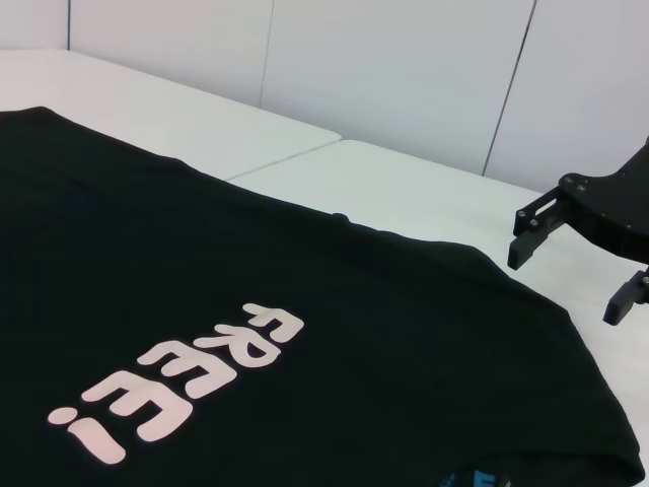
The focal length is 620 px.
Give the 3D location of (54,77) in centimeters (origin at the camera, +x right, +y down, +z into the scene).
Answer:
(-36.7, -23.6, 86.9)

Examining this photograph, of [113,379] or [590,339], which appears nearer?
[113,379]

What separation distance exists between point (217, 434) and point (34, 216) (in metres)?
0.276

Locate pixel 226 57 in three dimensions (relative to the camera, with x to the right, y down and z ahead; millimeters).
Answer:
(-142, -295, 963)

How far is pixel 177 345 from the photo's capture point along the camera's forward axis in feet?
1.208

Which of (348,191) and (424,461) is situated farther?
(348,191)

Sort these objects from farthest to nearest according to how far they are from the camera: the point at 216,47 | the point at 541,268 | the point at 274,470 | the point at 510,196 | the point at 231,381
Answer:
1. the point at 216,47
2. the point at 510,196
3. the point at 541,268
4. the point at 231,381
5. the point at 274,470

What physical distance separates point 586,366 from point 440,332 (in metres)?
0.098

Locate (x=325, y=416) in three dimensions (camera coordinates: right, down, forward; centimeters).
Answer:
(0.4, 9.1, 33.4)

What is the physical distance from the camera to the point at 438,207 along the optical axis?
69.1cm

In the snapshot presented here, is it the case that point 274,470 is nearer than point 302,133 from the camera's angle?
Yes

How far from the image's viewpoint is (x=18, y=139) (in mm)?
627

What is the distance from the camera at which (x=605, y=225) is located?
1.284 ft

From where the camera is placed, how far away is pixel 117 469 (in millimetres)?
277

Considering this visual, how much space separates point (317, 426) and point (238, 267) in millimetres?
177

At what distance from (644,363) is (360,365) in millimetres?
222

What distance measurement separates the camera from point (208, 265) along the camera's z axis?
1.532ft

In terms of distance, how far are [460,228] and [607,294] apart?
0.502 feet

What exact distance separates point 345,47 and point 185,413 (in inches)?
26.99

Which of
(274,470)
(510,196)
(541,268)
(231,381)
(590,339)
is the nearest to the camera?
(274,470)

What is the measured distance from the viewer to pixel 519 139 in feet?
2.726

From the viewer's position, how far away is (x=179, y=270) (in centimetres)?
45.2

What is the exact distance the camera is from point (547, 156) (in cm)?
82.5
